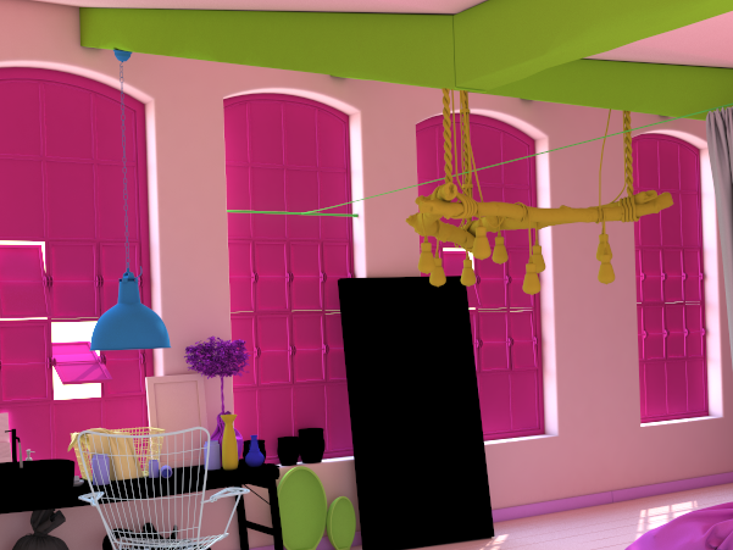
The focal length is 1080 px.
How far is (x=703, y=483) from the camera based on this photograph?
11.0 meters

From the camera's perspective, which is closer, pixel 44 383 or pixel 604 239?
pixel 604 239

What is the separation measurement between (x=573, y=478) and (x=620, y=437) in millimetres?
712

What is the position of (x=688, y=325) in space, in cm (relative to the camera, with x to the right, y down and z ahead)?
(343, 53, 1132)

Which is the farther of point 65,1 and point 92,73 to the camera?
point 92,73

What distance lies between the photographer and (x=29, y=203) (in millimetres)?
7875

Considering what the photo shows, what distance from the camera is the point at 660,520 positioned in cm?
930

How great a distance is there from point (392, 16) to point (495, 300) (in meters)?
5.83

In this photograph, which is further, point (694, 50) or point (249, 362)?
point (249, 362)

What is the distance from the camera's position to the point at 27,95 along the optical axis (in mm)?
7916

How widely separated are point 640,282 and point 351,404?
12.7 ft

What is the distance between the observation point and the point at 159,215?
8.14 meters

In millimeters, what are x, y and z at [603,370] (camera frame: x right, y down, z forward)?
(2298, 923, 10356)

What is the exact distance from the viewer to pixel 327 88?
894cm

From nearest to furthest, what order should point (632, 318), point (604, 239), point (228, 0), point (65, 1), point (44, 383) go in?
point (228, 0) → point (604, 239) → point (65, 1) → point (44, 383) → point (632, 318)

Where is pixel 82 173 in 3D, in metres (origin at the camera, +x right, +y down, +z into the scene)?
(-2.06, -0.73, 8.08)

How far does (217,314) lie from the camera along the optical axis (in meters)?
8.32

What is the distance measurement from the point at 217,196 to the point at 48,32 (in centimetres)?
165

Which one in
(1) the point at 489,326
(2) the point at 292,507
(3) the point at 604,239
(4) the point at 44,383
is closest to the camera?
(3) the point at 604,239

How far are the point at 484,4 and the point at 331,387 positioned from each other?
5.54m

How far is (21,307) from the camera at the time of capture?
7.73 metres

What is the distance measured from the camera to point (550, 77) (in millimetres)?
6621

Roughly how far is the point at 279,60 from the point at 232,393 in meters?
3.69
